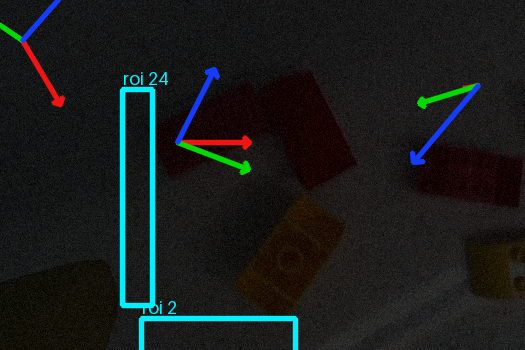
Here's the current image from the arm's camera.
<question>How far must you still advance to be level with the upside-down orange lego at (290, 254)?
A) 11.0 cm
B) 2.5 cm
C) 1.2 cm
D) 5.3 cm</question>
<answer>A</answer>
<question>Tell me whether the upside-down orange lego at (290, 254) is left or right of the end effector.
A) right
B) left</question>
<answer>B</answer>
